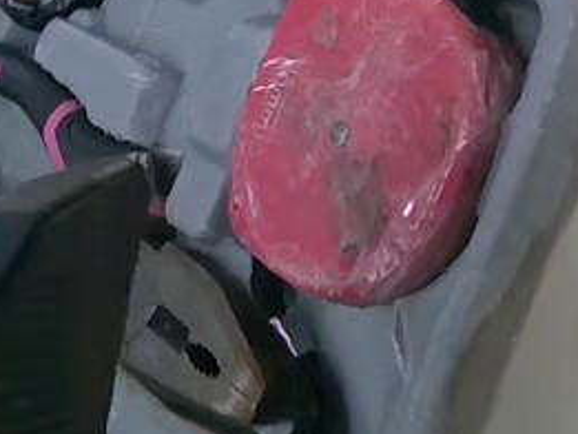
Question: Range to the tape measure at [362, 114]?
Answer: 0.147 metres.

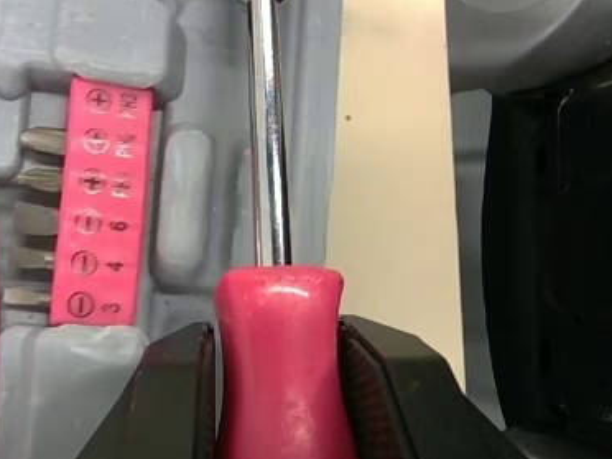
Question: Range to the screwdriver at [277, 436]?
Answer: 0.081 metres.

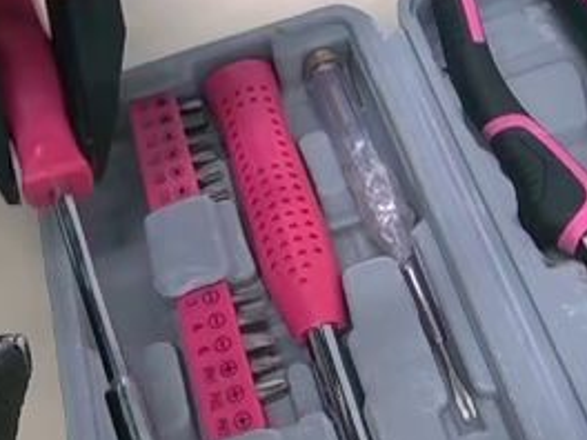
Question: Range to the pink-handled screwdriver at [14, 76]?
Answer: 0.225 metres.

